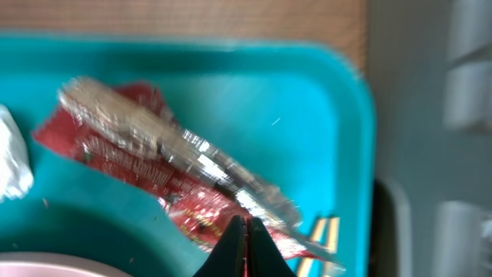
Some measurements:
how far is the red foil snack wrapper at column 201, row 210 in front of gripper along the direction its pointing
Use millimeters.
17
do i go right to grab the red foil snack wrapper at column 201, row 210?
Nope.
